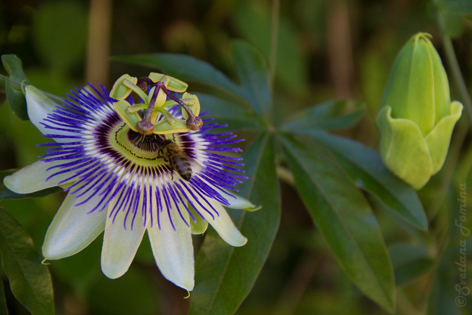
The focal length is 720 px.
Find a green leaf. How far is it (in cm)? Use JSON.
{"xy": [374, 177], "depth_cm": 21.5}
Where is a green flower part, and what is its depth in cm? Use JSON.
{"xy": [416, 113], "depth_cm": 20.3}
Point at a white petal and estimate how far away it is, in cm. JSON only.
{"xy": [174, 250], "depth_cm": 17.6}
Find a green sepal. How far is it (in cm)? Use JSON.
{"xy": [404, 149], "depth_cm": 20.8}
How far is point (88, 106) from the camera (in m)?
0.19
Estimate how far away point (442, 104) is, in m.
0.20
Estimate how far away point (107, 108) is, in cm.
19.6
